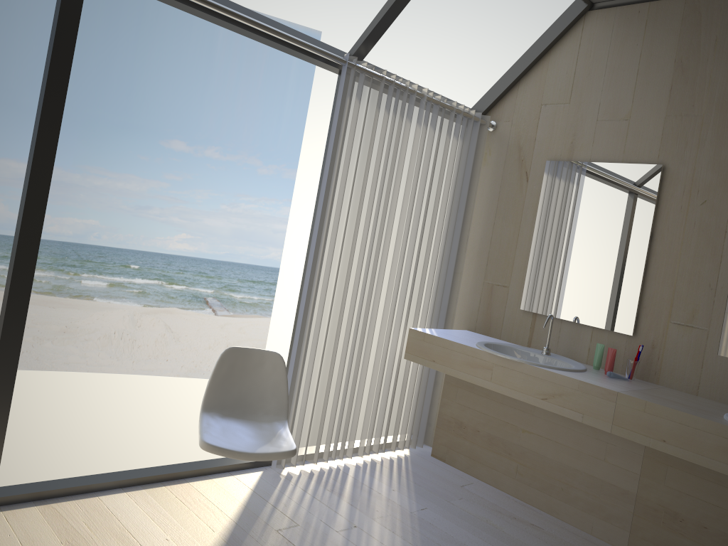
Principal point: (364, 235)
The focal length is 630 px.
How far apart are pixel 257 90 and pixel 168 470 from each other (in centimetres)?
1143

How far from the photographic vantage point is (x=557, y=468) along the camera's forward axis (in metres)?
3.21

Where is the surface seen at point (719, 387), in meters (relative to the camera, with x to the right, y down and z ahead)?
(1.61, 0.69, 2.86)

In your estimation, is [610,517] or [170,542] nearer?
[170,542]

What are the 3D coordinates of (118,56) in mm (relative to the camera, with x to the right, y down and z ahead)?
(-4726, -3439, 12108)

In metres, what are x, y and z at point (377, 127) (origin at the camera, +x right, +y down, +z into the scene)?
(0.07, -0.57, 3.31)

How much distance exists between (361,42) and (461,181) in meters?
1.07

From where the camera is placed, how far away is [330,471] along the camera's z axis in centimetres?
327

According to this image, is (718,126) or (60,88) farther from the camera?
(718,126)

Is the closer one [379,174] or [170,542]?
[170,542]

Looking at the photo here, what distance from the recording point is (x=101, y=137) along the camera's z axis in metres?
12.1

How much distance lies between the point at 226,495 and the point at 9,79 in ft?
35.6

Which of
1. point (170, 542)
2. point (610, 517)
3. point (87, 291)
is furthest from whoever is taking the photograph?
point (87, 291)

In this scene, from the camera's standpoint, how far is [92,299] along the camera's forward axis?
12.3 metres

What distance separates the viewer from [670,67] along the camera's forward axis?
126 inches

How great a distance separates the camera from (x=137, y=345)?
12.7 metres

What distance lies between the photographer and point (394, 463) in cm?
355

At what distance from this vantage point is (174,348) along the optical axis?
1306cm

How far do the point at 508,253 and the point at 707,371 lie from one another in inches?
48.3

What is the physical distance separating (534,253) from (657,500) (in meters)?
1.38

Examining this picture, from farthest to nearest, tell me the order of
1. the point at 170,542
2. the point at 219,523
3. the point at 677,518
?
the point at 677,518 → the point at 219,523 → the point at 170,542

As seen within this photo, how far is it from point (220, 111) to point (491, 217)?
1028 centimetres

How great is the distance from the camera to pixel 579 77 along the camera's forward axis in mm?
3562
